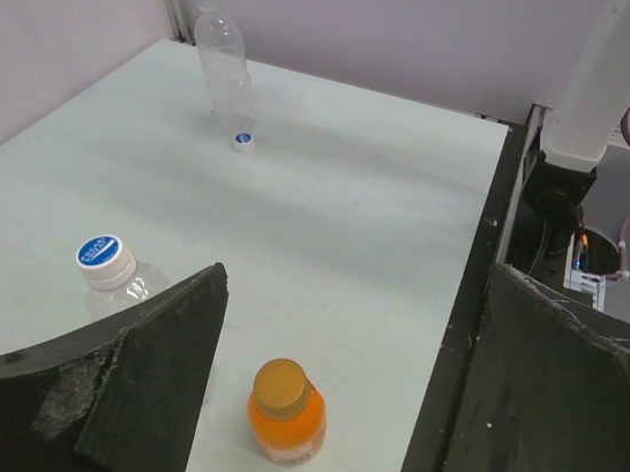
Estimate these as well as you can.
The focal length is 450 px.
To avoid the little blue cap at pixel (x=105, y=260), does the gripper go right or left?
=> right
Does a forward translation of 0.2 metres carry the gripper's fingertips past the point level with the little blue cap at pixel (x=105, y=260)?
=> Yes.
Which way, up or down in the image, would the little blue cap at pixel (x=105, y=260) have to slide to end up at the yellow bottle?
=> down
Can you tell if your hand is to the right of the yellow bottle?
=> Yes.
